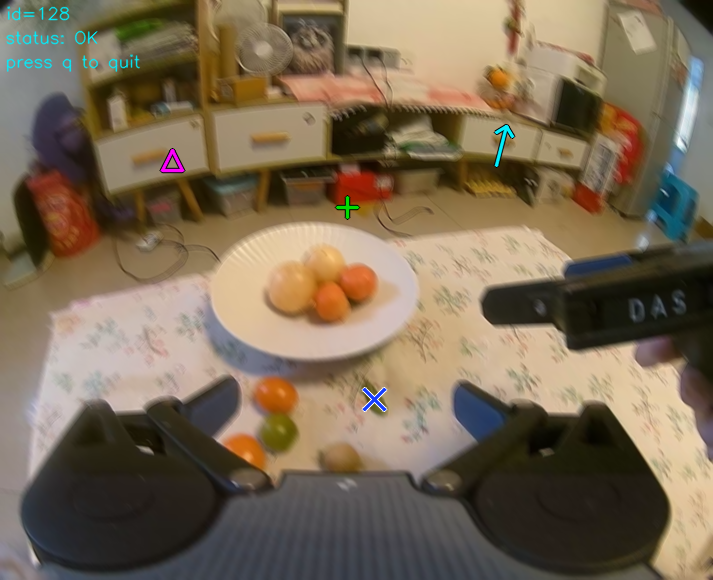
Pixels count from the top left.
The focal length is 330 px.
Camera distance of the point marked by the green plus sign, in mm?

The range from the camera to the point marked by the green plus sign is 1193 mm.

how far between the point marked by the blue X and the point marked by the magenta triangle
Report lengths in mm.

The straight-line distance between the point marked by the blue X and the point marked by the magenta triangle is 978 mm.

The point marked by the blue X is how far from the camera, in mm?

The depth of the point marked by the blue X is 280 mm.

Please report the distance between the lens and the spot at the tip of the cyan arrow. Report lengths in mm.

The camera sees the spot at the tip of the cyan arrow at a depth of 1140 mm.

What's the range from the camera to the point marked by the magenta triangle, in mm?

The distance between the camera and the point marked by the magenta triangle comes out to 868 mm.

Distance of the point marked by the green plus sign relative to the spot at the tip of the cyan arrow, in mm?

A straight line from the spot at the tip of the cyan arrow to the point marked by the green plus sign would be 785 mm long.

